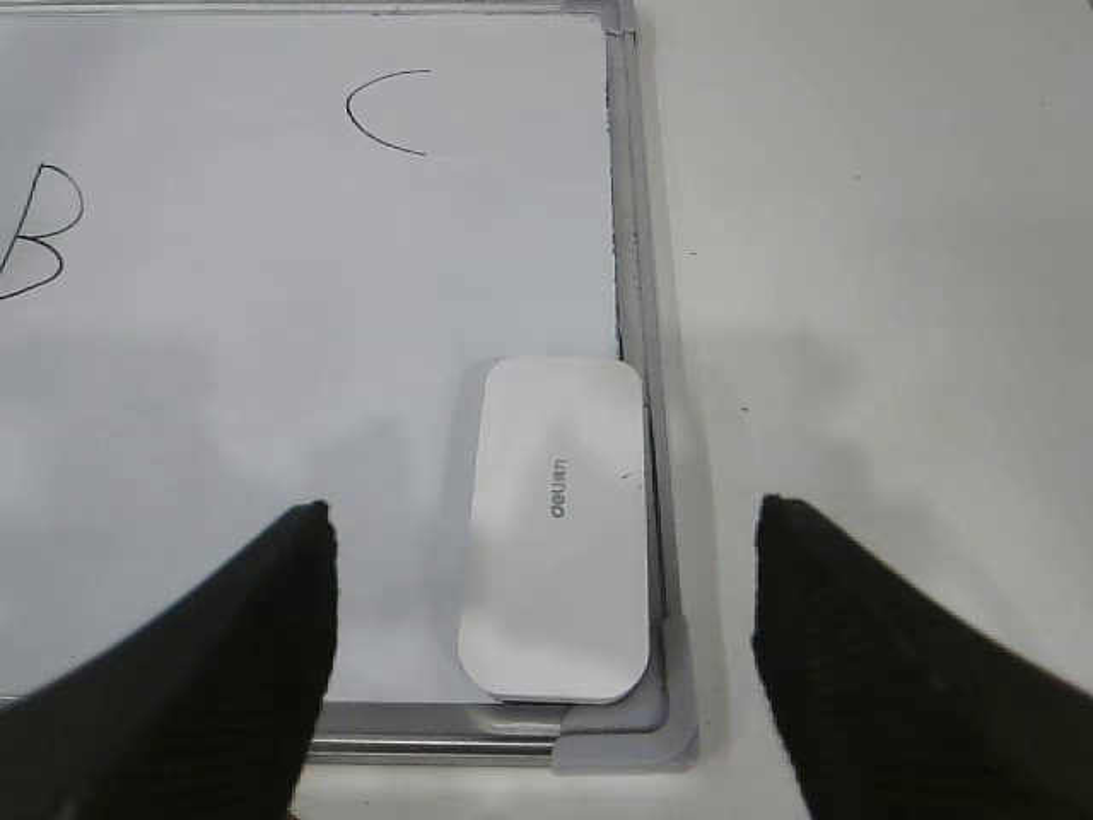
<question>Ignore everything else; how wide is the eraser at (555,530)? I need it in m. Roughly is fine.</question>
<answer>0.06</answer>
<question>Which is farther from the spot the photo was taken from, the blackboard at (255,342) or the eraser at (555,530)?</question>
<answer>blackboard</answer>
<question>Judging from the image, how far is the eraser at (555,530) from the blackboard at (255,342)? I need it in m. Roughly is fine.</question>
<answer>0.17</answer>
